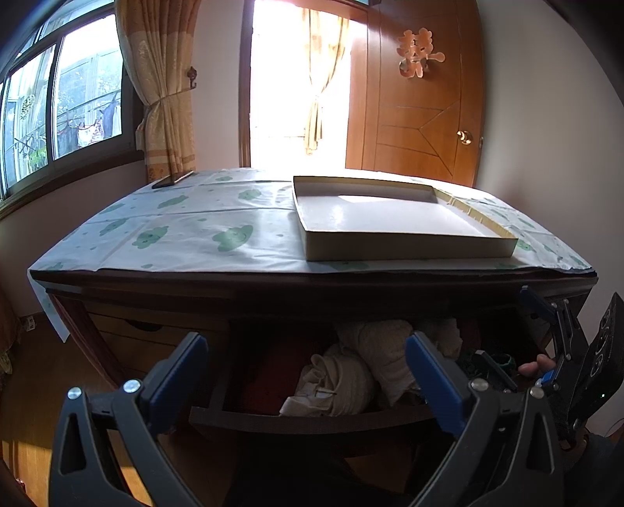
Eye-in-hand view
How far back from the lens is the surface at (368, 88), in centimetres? 112.4 cm
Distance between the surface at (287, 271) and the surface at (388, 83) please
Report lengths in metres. 1.383 m
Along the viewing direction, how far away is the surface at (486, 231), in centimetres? 29.6 cm
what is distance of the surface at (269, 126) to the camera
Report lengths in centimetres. 244.2 cm
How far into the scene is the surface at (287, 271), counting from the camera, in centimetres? 19.7 cm
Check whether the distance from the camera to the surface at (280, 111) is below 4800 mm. Yes
